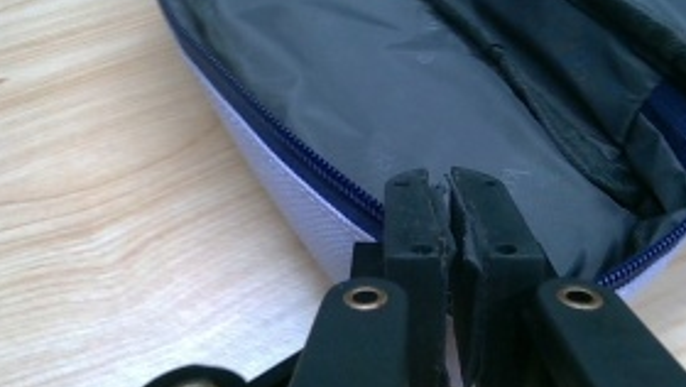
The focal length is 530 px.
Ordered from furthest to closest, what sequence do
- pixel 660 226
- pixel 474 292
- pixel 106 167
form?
pixel 106 167 > pixel 660 226 > pixel 474 292

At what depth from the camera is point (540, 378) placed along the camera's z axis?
0.070 m

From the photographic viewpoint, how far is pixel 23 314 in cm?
16.1

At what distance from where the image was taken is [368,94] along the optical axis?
19.1 centimetres

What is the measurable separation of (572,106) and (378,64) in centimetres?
7.2

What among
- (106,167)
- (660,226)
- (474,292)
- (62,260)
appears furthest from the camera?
(106,167)

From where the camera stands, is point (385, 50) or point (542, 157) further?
point (385, 50)

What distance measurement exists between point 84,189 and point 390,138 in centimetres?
10.4

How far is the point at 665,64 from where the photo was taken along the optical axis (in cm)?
15.4

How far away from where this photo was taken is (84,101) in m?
0.211

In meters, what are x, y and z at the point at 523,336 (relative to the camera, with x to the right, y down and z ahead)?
(0.026, 0.021, 0.075)

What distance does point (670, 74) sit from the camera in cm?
15.4

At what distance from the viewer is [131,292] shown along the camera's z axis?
16.2 cm

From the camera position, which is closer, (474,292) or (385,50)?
(474,292)

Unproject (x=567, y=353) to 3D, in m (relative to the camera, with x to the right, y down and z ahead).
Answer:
(0.026, 0.019, 0.060)

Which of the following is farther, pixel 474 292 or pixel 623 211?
pixel 623 211

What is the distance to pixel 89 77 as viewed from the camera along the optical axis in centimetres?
21.8

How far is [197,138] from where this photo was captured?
195mm

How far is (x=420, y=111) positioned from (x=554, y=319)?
0.130 metres

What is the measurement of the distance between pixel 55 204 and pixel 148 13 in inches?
3.99

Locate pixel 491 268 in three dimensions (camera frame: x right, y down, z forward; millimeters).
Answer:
(21, 11, 75)

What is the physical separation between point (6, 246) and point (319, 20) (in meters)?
0.133

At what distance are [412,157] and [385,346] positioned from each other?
121 millimetres
